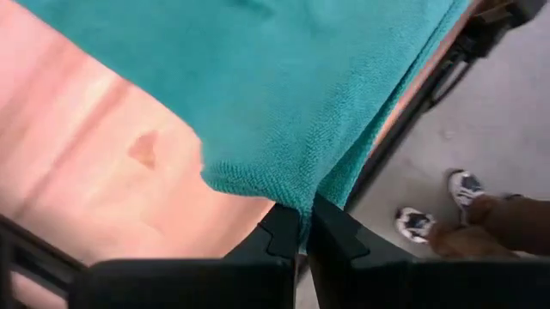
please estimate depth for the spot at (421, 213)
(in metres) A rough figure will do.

1.13 metres

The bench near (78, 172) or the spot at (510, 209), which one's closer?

the bench near (78, 172)

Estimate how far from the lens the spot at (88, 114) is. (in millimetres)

244 millimetres

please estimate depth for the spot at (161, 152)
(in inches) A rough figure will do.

10 inches

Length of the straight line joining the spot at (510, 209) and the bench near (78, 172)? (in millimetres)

1152 millimetres

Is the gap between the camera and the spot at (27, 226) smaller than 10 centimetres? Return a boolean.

false

